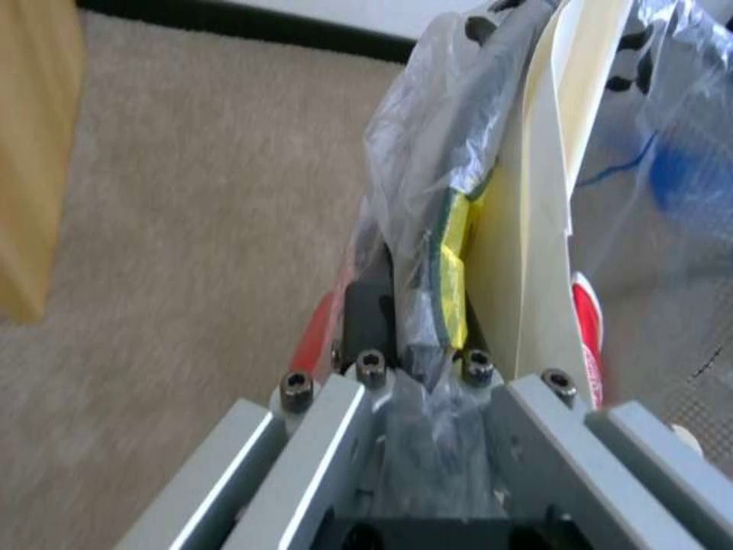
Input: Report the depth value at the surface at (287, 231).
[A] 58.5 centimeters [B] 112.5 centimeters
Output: A
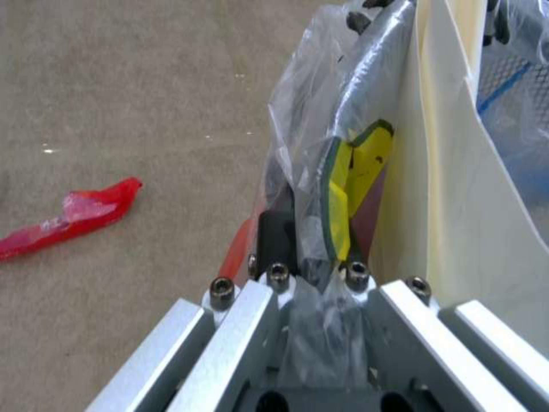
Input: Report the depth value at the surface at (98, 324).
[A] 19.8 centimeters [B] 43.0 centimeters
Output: B
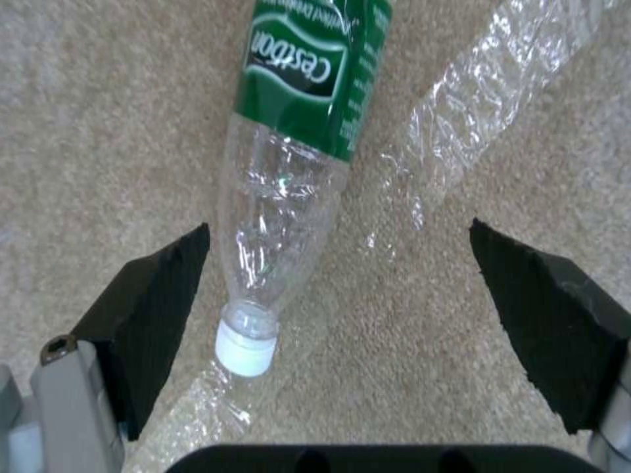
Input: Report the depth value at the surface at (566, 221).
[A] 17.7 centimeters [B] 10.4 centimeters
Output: A
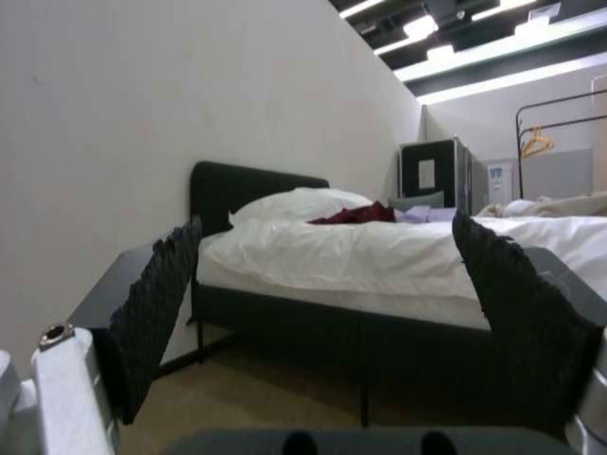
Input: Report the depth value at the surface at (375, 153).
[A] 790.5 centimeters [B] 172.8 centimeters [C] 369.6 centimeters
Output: C
